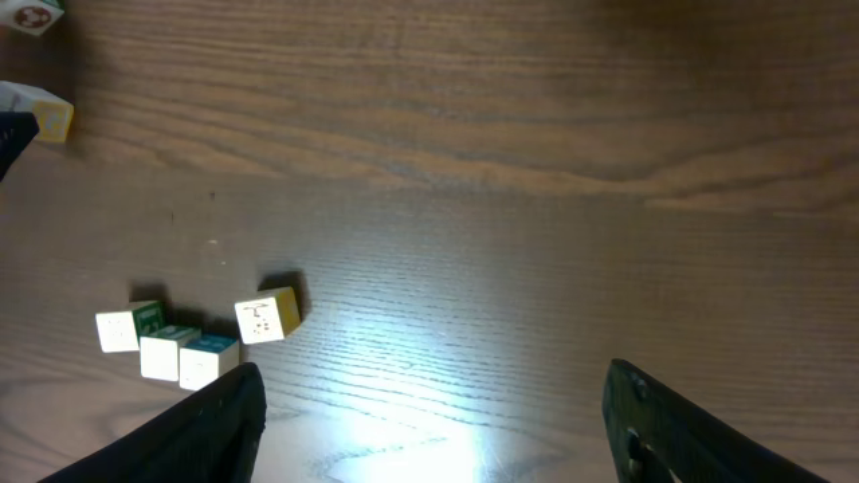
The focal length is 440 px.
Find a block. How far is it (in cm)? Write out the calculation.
Location: (126, 324)
Edges: (127, 308), (136, 349)
Size in the image = √((136 − 127)² + (349 − 308)²) = 42 px
Actual size ≈ 3.1 cm
Distance = focal length × actual size ÷ size in the image = 440 × 3.1 ÷ 42 = 32.5 cm
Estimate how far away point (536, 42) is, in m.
0.276
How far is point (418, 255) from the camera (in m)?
0.304
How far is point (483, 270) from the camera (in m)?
0.299
